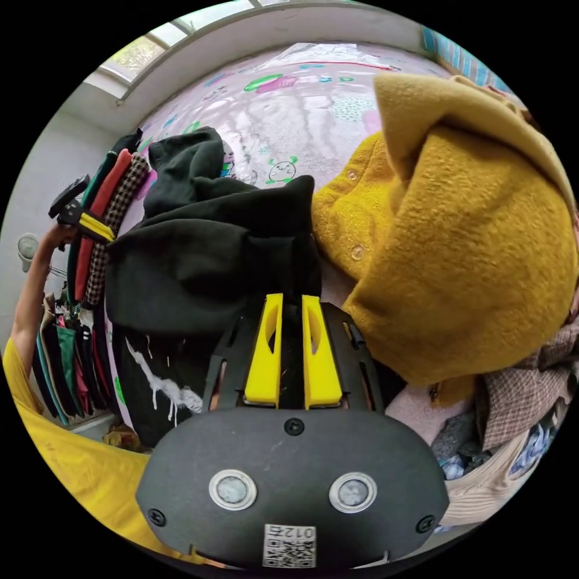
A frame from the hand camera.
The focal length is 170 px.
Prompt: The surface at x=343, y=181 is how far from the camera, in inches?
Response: 8 inches

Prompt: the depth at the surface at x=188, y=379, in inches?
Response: 10 inches

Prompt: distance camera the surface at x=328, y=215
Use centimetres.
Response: 18 centimetres

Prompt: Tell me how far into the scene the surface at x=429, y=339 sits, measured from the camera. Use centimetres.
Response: 11 centimetres

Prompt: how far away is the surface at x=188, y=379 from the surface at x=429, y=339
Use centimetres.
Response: 37 centimetres

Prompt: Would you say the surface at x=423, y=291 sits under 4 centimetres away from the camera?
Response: nope

